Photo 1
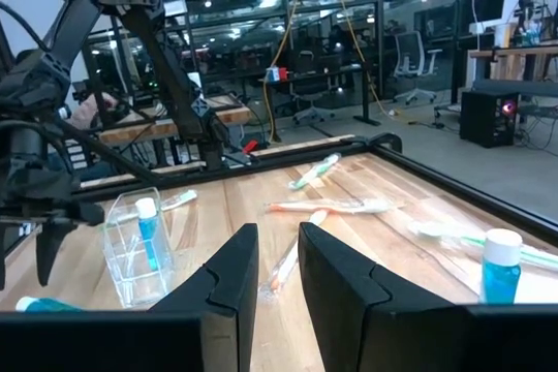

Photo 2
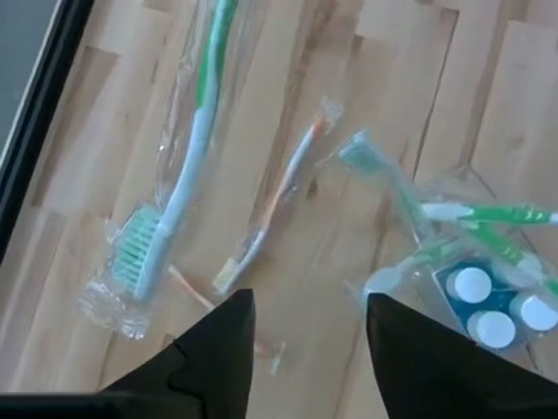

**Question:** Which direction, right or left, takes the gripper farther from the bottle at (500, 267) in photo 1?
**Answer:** left

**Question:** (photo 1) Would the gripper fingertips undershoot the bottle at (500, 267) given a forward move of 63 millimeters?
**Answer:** Yes

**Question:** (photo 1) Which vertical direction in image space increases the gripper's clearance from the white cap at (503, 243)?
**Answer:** up

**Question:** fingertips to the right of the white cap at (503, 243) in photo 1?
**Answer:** No

